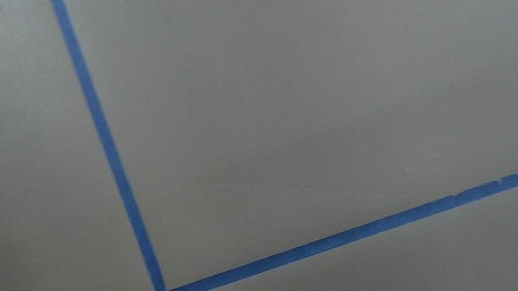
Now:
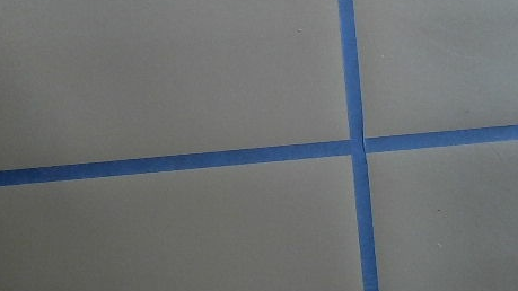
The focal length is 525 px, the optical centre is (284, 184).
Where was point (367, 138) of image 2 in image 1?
[169, 290]
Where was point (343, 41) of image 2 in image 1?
[130, 215]
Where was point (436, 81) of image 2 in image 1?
[214, 229]
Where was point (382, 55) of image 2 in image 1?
[164, 219]
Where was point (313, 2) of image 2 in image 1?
[97, 190]
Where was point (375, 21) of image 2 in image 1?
[151, 193]
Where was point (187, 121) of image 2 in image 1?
out of view
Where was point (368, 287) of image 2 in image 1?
out of view
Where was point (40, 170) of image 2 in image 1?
out of view
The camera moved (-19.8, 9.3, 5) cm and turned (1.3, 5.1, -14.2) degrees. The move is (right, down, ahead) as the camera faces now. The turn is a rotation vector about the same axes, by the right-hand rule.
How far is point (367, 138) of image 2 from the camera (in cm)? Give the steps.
Same point in image 1: (169, 290)
Lens distortion: small
Corrected for the turn = (169, 290) rotated by (-1.3, -5.1, 14.2) degrees = (94, 267)
Disparity in x = 94 - 367 = -273 px
Pixels from centre = 94 - 284 = -190 px
Depth = (focal length * move right - pixels from centre * move ahead) / disparity = (525 * (-19.8) - (-190) * 5) / (-273) = (-10395 - (-950)) / (-273) = -9445 / (-273) = 34.6 cm
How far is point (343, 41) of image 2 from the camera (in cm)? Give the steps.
Same point in image 1: (130, 215)
Lens distortion: small
Corrected for the turn = (130, 215) rotated by (-1.3, -5.1, 14.2) degrees = (74, 182)
Disparity in x = 74 - 343 = -269 px
Pixels from centre = 74 - 284 = -210 px
Depth = (focal length * move right - pixels from centre * move ahead) / disparity = (525 * (-19.8) - (-210) * 5) / (-269) = (-10395 - (-1050)) / (-269) = -9345 / (-269) = 34.7 cm
